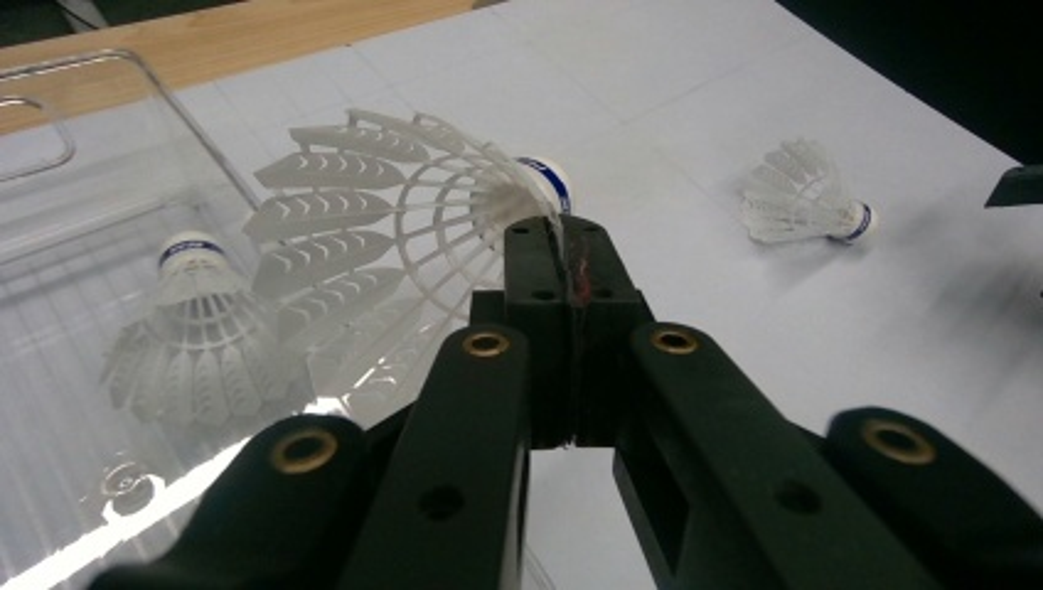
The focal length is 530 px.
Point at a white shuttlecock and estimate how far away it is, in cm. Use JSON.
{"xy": [798, 205], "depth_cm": 31.7}
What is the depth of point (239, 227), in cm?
25.9
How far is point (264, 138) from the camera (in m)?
0.294
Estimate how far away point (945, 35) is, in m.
0.492
